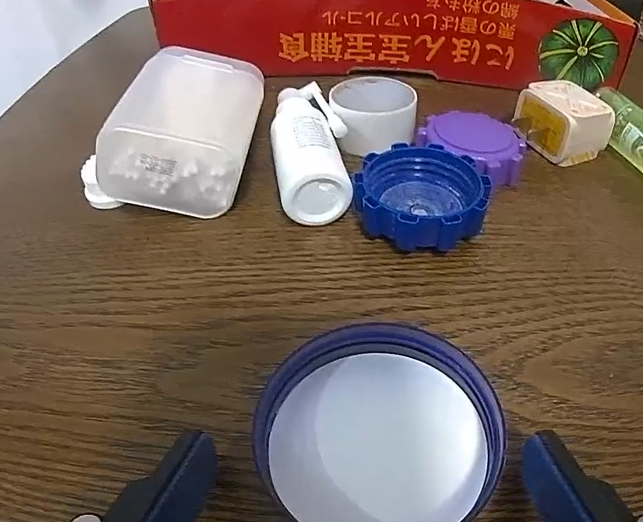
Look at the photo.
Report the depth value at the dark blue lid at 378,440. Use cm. 11.9 cm.
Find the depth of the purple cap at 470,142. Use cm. 19.2 cm.
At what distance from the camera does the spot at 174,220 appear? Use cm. 19.4 cm.
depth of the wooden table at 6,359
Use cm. 14.9 cm.
